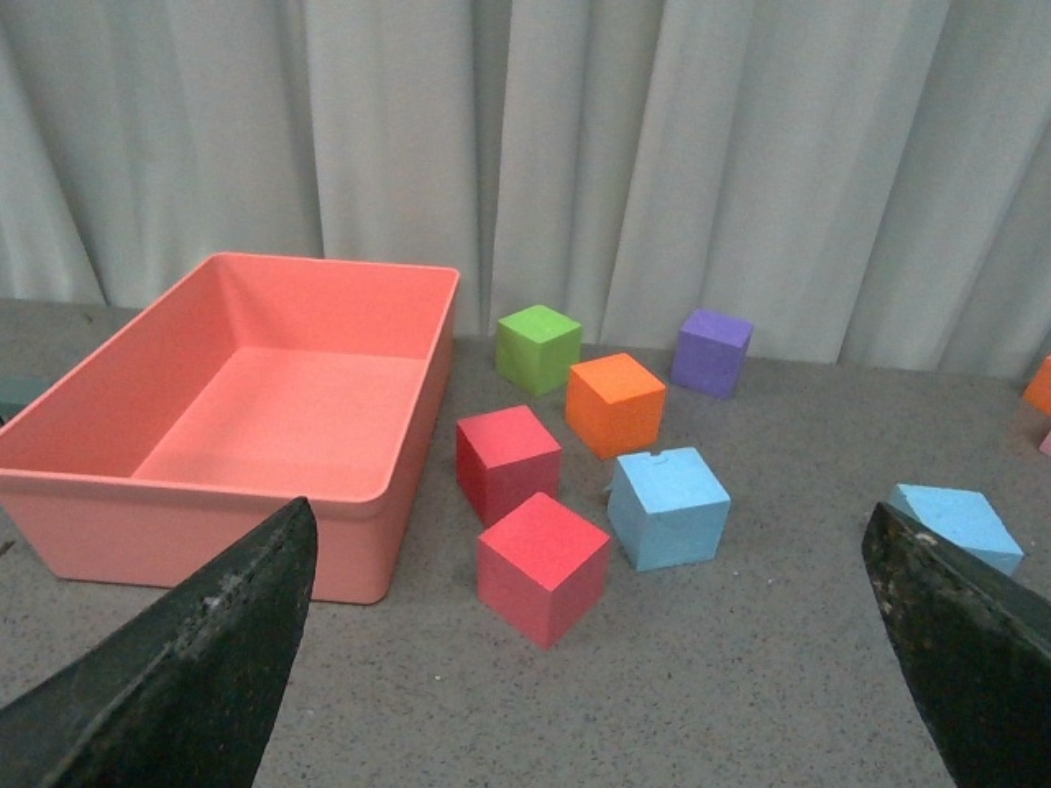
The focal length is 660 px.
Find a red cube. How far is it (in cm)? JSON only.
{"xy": [542, 557], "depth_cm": 39.0}
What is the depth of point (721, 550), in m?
0.485
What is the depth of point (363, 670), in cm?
38.7
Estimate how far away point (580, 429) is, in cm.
58.5
